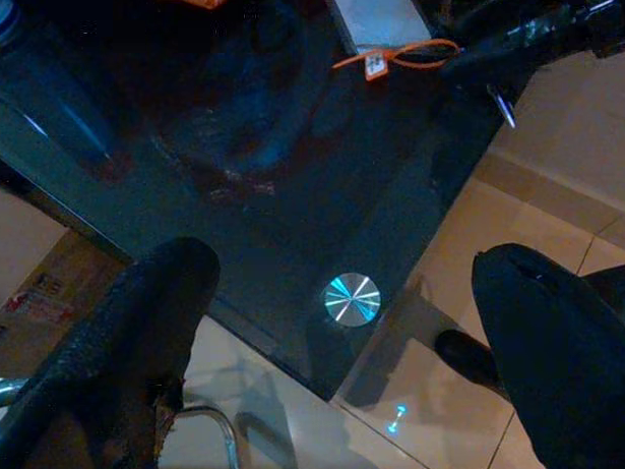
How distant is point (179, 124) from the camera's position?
0.266m

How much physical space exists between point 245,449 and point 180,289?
0.736m

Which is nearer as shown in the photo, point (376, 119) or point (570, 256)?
point (376, 119)

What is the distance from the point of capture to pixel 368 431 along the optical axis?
2.298ft

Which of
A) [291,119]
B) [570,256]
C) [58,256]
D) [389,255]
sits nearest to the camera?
[389,255]

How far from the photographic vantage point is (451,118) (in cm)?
24.8

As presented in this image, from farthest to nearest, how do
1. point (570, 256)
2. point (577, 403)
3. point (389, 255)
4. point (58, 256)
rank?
point (570, 256) > point (58, 256) > point (389, 255) > point (577, 403)

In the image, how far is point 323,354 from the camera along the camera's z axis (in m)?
0.203

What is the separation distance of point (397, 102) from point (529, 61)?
0.082 metres

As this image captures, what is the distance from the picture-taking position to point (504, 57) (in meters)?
0.195

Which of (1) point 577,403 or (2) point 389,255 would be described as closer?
(1) point 577,403

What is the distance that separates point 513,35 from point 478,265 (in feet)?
0.479

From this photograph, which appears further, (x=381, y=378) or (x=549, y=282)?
(x=381, y=378)

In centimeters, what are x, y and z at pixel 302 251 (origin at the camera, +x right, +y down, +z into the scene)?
(-0.6, 1.0, 22.5)

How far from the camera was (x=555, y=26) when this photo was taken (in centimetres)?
17.8

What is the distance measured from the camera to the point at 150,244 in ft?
0.762

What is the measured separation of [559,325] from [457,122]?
0.201m

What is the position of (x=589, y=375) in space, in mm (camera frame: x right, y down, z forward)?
(42, 21, 61)

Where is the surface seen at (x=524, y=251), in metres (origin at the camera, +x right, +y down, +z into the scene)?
(0.045, 0.004, 0.086)

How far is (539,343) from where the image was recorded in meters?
0.074

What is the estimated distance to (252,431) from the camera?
72.0 centimetres

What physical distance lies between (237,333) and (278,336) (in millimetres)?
22

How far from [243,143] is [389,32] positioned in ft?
0.406
